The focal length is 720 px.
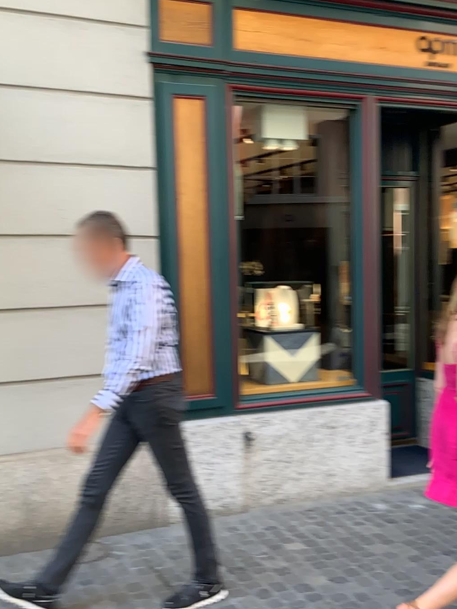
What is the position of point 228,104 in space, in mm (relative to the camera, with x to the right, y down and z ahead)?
(3, -1285, 4662)

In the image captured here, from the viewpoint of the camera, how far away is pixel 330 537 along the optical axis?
416 centimetres

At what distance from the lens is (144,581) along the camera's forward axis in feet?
11.9

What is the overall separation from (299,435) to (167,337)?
1.95 metres

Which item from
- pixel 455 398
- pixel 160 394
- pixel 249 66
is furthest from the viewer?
pixel 249 66

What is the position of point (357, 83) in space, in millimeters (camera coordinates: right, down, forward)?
(876, -1501, 4919)

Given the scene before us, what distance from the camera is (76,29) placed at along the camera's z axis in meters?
4.12

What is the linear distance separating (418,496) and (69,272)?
8.99ft

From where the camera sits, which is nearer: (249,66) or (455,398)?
(455,398)

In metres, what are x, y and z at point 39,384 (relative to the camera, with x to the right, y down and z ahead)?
(-1.07, 0.45, 4.11)

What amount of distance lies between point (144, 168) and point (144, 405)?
5.41 ft

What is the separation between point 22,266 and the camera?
406cm

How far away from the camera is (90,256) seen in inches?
127

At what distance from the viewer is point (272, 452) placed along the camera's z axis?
4.75 metres

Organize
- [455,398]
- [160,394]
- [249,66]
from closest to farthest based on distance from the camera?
[455,398]
[160,394]
[249,66]

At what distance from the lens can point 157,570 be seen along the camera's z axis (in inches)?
147

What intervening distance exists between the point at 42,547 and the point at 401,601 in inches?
78.0

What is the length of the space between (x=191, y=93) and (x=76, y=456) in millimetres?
2271

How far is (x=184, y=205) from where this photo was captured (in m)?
4.47

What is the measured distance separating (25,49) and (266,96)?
158cm

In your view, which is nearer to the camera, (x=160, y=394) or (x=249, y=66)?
(x=160, y=394)

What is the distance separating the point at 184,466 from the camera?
11.0 ft
